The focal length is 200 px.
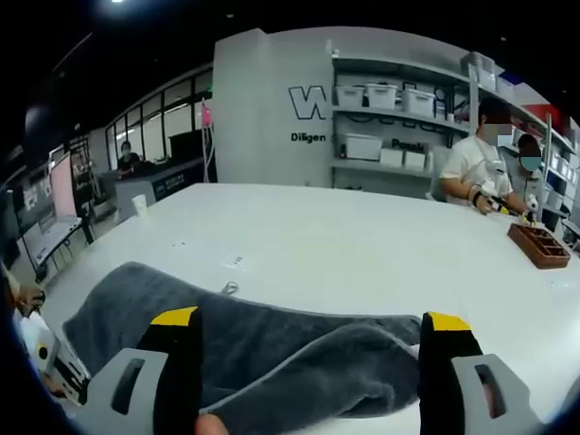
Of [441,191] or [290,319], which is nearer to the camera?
[290,319]

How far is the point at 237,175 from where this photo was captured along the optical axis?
2.803 metres

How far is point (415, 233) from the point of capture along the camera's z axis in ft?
1.720

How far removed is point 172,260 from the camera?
44.7cm

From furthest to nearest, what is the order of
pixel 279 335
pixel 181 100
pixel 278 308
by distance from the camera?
pixel 181 100 → pixel 278 308 → pixel 279 335

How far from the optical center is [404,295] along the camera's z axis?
0.317m

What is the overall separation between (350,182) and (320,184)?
410 mm

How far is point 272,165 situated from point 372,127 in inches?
55.32

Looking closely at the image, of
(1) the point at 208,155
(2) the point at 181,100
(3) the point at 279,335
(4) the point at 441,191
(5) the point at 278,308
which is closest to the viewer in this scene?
(3) the point at 279,335

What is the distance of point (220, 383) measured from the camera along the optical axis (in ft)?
0.606

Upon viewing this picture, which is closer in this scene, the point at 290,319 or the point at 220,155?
the point at 290,319

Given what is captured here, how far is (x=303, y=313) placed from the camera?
1.002 ft

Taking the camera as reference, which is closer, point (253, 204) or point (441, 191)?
point (253, 204)

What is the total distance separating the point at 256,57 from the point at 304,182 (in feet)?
6.328

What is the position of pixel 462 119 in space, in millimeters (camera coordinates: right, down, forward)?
(2037, -1219, 1511)

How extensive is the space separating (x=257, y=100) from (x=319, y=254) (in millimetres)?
2550

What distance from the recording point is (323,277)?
38.7 centimetres

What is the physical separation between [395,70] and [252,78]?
70.94 inches

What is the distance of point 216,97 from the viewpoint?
2344 mm

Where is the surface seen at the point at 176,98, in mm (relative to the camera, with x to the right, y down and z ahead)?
(-2404, -2465, 3126)

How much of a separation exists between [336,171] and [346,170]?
0.427 ft

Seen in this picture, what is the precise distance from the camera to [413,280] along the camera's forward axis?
34.9 cm

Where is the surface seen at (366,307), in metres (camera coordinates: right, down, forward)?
(0.132, 0.158, 0.304)
